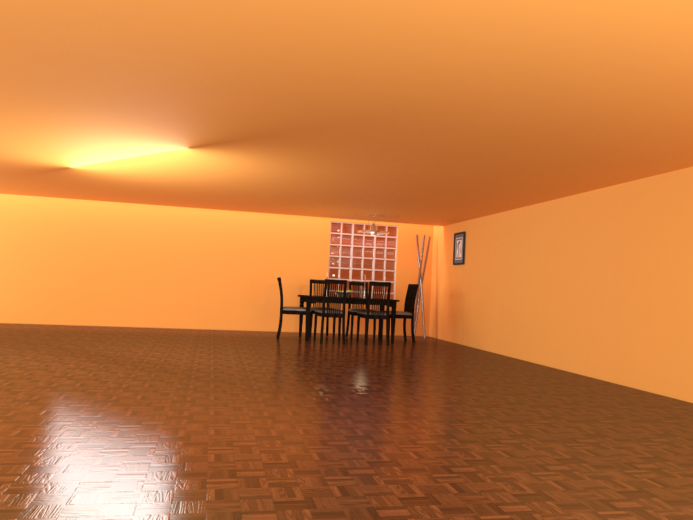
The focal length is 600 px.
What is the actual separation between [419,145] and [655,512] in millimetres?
2765

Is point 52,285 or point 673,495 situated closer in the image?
point 673,495

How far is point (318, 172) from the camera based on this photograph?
533 centimetres

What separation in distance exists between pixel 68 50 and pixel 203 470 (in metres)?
1.94

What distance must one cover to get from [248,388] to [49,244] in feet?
18.6

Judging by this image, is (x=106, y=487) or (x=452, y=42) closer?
(x=106, y=487)

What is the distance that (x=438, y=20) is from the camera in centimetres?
224

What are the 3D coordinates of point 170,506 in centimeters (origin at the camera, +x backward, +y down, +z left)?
(-186, 76, 54)

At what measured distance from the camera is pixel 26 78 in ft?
10.3

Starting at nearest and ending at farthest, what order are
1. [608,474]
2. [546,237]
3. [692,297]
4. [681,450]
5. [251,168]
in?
1. [608,474]
2. [681,450]
3. [692,297]
4. [251,168]
5. [546,237]

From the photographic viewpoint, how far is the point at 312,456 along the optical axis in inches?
97.5

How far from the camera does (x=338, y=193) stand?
6.46 m

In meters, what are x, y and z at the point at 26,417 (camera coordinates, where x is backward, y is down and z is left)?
(-2.91, 0.76, 1.55)

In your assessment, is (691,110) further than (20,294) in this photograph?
No

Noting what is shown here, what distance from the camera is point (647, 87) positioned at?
2829 millimetres

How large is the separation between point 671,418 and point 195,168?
4.19 meters

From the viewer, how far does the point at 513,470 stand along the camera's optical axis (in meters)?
2.41

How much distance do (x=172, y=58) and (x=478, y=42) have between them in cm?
137

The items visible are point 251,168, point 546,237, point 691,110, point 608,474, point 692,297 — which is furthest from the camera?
point 546,237

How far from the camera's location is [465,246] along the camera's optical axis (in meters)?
8.30

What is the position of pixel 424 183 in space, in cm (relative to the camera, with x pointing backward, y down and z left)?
(-561, -72, -73)

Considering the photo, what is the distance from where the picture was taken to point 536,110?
326cm

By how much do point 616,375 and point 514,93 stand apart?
312 centimetres
